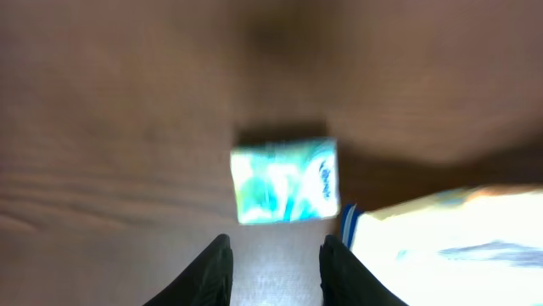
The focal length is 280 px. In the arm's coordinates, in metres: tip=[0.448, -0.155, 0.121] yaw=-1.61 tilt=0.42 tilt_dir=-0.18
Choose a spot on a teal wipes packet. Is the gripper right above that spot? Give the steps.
Teal wipes packet: pixel (283, 172)
Where the gripper would land: (263, 197)
Gap right in the picture ≈ 0.013 m
Gap up in the picture ≈ 0.018 m
Picture right, in the arm's axes = (cos(yaw), sin(yaw)) = (cos(-1.61), sin(-1.61)) = (-0.039, -0.999)
Picture up, in the arm's axes = (-sin(yaw), cos(yaw)) = (0.999, -0.039)
Move = gap right * picture right + gap up * picture up = 0.013 * (-0.039, -0.999) + 0.018 * (0.999, -0.039) = (0.017, -0.014) m
Target = tip + move = (0.448, -0.155) + (0.017, -0.014) = (0.465, -0.169) m
Length of the move = sqrt(0.017^2 + (-0.014)^2) = 0.022 m
Lined up (within 0.02 m)? 0.022 >= 0.02, so no
